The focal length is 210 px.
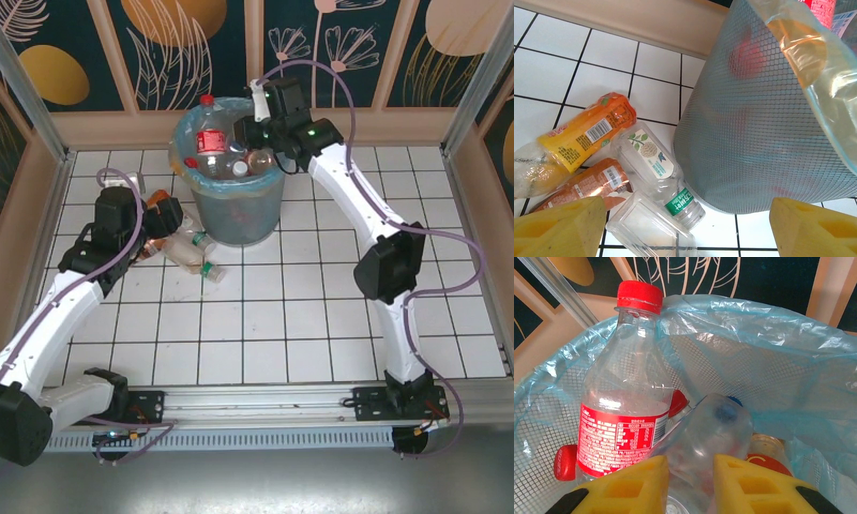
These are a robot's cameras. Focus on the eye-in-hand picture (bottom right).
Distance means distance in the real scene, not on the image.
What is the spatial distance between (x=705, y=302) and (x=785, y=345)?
61 mm

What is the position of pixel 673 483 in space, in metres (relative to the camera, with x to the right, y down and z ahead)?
(-0.006, 0.047, 0.103)

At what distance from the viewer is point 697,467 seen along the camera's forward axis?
0.113 m

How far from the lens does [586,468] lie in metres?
0.141

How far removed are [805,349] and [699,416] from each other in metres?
0.078

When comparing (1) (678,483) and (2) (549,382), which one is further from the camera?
(2) (549,382)

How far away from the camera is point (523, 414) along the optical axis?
0.154 meters

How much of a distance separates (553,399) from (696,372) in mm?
119

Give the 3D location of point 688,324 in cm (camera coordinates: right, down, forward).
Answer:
(0.2, -4.7, 15.9)

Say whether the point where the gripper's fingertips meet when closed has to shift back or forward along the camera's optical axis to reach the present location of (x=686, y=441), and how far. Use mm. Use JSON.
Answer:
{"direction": "forward", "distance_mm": 35}

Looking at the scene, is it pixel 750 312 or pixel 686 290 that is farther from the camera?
pixel 686 290

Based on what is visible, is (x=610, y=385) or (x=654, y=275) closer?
(x=610, y=385)

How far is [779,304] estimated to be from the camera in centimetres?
30.9

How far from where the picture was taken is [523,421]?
15.3cm

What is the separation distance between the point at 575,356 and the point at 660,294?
0.261 ft

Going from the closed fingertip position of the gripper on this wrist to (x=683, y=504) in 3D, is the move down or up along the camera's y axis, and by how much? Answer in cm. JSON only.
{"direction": "down", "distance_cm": 2.2}

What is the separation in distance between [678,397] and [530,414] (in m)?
0.117

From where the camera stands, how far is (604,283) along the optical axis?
0.474 meters

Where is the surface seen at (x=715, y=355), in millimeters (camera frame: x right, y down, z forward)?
(24, -26, 167)

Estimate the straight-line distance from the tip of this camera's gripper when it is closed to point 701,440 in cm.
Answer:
3.9

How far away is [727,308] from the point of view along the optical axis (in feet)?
0.458

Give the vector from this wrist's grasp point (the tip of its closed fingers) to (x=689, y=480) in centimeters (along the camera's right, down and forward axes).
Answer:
(0.0, 1.2, 1.3)

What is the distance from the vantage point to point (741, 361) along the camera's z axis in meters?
0.157

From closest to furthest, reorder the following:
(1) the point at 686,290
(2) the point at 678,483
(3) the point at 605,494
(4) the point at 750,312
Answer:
(3) the point at 605,494 < (2) the point at 678,483 < (4) the point at 750,312 < (1) the point at 686,290

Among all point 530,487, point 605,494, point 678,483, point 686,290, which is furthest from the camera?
point 686,290

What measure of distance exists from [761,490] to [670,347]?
0.426 ft

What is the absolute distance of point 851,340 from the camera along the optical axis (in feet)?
0.342
